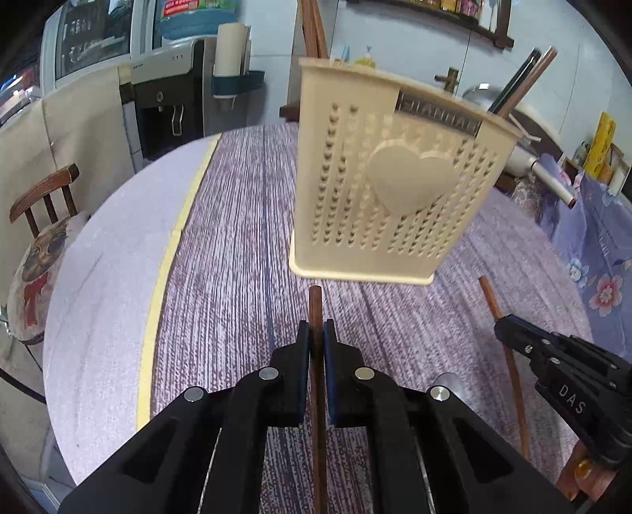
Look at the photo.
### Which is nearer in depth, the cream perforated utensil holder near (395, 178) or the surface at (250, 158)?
The cream perforated utensil holder near (395, 178)

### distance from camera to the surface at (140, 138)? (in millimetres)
613 mm

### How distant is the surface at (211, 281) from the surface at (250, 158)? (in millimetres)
234 mm

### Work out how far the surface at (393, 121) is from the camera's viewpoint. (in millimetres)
102 mm

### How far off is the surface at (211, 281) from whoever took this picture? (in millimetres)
181 mm

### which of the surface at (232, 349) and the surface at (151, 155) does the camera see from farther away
The surface at (151, 155)

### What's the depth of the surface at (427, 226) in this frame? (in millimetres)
158 mm

